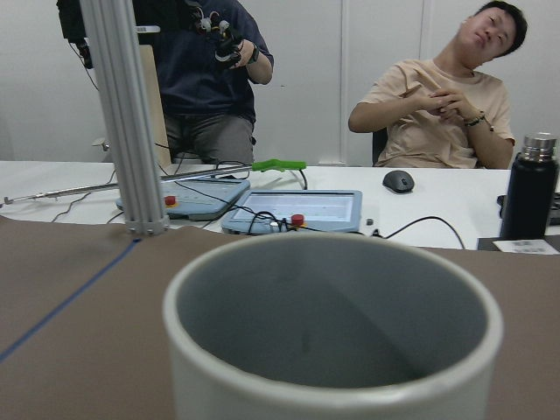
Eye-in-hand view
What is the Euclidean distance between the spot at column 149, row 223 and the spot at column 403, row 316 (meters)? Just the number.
0.579
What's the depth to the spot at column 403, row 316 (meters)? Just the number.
0.132
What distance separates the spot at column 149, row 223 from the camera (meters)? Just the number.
0.653
